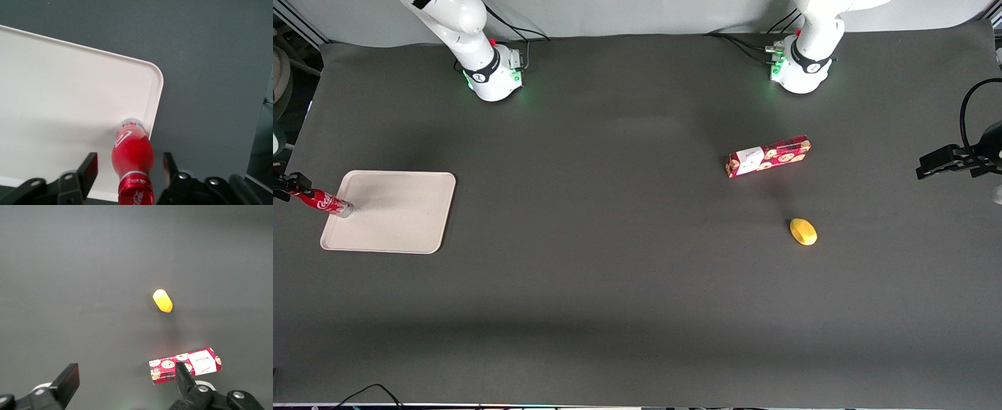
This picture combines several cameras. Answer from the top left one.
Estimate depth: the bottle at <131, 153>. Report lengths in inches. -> Roughly 7 in
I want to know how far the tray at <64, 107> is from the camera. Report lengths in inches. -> Roughly 11 in
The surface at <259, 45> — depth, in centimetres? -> Roughly 31 cm
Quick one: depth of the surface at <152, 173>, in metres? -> Roughly 0.31 m
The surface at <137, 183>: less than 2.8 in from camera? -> No
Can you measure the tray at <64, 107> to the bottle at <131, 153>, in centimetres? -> Roughly 17 cm
